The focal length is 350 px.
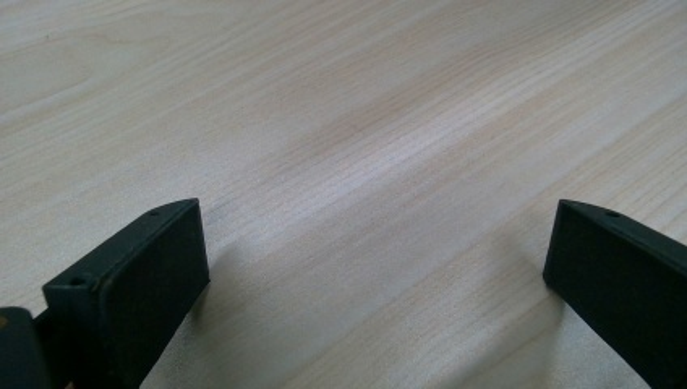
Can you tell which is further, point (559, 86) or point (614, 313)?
point (559, 86)

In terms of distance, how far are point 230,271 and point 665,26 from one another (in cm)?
19.1

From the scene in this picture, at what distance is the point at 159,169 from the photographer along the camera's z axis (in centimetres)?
11.4

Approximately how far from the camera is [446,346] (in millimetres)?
92

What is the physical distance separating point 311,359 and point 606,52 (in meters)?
0.156

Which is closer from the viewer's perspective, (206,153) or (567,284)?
(567,284)

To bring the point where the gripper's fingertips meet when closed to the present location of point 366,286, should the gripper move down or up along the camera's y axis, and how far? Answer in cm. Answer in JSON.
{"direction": "down", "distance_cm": 1.8}

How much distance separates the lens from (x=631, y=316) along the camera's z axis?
6.5cm

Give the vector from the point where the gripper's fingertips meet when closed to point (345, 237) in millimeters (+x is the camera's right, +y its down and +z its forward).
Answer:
(-9, 5, -9)

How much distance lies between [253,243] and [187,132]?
48 mm

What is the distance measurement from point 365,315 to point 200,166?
2.77 inches

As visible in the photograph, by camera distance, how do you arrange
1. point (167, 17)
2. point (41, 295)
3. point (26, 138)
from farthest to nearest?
point (167, 17) > point (26, 138) > point (41, 295)

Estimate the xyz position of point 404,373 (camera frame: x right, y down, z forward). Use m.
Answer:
(0.016, 0.046, 0.090)

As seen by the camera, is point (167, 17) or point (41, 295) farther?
point (167, 17)

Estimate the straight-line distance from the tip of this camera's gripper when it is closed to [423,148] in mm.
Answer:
29

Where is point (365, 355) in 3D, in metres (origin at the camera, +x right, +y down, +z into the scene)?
(0.006, 0.042, 0.091)

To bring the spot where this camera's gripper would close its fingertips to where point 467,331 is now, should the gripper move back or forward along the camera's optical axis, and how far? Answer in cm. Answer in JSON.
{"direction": "back", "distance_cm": 2.0}

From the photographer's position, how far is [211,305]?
9.6 centimetres

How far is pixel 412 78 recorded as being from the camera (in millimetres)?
131

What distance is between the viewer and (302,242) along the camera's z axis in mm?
104

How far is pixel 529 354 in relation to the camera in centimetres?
9.2

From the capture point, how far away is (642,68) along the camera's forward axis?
5.25 inches

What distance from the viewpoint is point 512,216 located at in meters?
0.108

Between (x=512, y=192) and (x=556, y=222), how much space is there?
31 mm

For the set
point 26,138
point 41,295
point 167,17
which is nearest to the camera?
point 41,295

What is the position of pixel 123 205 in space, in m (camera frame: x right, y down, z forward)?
(-0.068, 0.003, 0.109)
